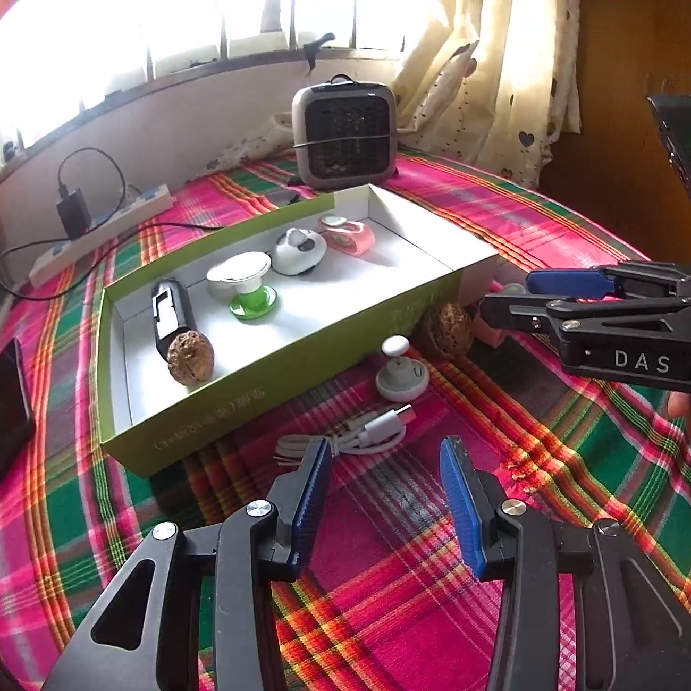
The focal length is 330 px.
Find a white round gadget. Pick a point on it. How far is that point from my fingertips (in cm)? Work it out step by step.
Where the fingertips would meet: pixel (385, 447), depth ≈ 13.1 cm
White round gadget: pixel (402, 380), depth ≈ 15.1 cm
Ahead = object depth - fingertip depth = 15.1 - 13.1 = 2.0 cm
Right of the fingertips ≈ 0.8 cm
Down from the fingertips ≈ -2.6 cm
Total distance = √(ahead² + right² + down²) = √(2.0² + 0.8² + (-2.6)²) = 3.4 cm
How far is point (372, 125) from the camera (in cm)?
29.5
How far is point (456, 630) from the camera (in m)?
0.092
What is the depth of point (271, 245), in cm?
24.3
